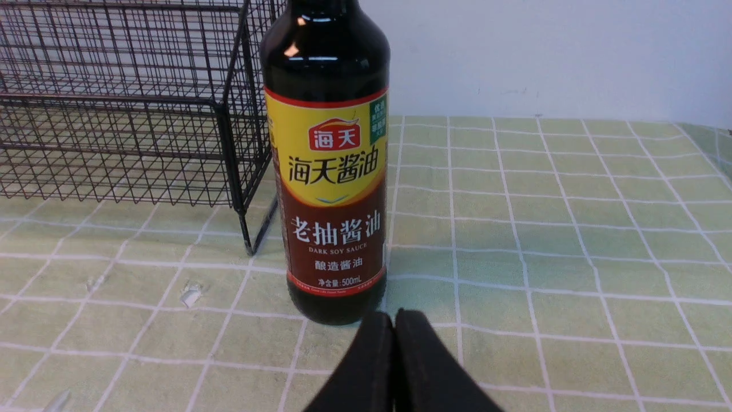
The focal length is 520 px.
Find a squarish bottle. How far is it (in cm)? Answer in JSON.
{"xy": [323, 52], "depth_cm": 21.2}
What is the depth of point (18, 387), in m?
0.298
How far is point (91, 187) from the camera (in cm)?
46.6
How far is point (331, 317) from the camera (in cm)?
31.4
